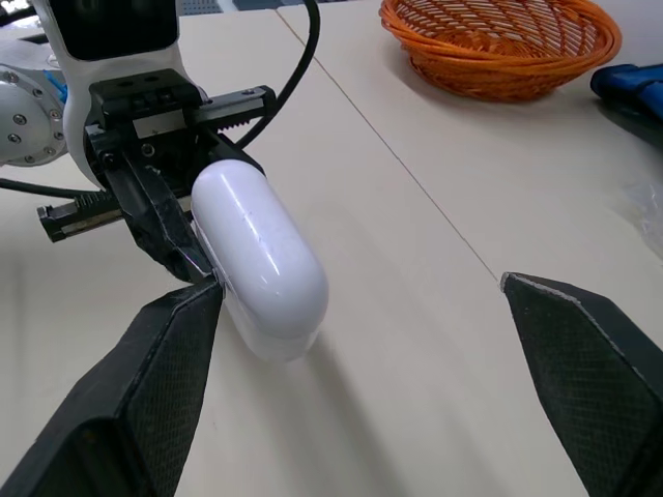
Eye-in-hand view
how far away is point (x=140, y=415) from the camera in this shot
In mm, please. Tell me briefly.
The estimated depth of point (x=140, y=415) from the camera is 60 millimeters.

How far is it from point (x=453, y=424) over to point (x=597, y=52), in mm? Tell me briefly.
The vector from point (x=453, y=424) to point (x=597, y=52) has a length of 431 millimeters.

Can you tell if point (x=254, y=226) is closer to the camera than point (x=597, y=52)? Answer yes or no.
yes

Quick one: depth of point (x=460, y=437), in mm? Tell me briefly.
From the lens, point (x=460, y=437) is about 230 millimeters away.

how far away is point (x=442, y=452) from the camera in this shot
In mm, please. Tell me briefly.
The depth of point (x=442, y=452) is 224 millimeters.

